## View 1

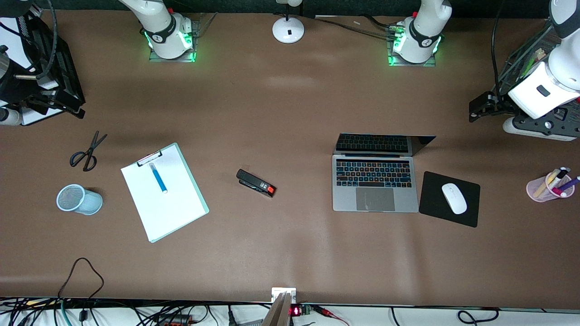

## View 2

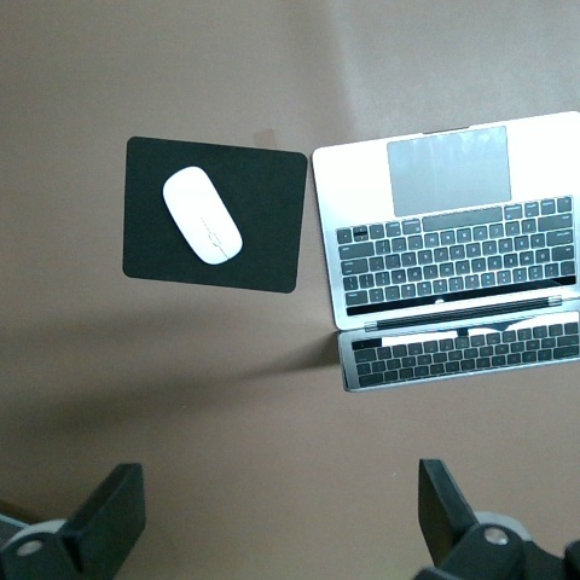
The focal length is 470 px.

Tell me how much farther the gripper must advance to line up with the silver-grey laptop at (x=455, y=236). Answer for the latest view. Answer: Along the tool axis, the silver-grey laptop at (x=455, y=236) sits beyond the tool tip by 38.3cm.
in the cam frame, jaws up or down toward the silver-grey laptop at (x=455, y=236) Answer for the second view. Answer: In the wrist camera image, pointing straight at the silver-grey laptop at (x=455, y=236) requires the gripper to move up.
